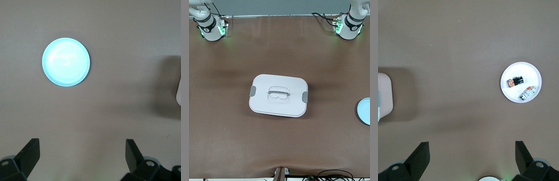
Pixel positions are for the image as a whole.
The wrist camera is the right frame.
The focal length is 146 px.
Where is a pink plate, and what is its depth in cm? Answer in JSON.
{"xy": [511, 93], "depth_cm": 67.4}
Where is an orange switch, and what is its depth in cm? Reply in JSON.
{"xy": [515, 81], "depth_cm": 64.9}
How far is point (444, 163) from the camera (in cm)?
72.3
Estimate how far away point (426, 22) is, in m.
0.643
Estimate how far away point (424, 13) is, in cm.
63.9
